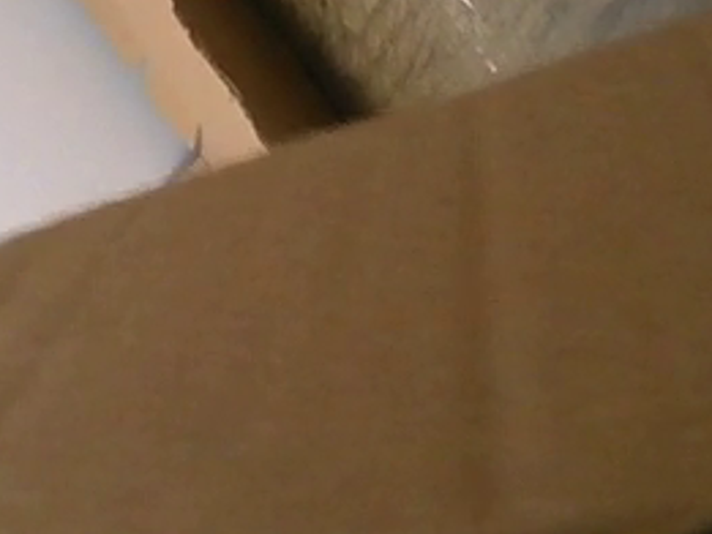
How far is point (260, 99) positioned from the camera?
334 millimetres

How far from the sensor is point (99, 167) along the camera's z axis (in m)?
0.785

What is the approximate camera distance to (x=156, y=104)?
77.4 centimetres

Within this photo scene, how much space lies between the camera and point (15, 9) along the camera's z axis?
793 mm

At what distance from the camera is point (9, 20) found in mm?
792

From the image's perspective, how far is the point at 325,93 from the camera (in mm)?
378

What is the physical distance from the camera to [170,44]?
586mm

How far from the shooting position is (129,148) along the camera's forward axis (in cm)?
78.9
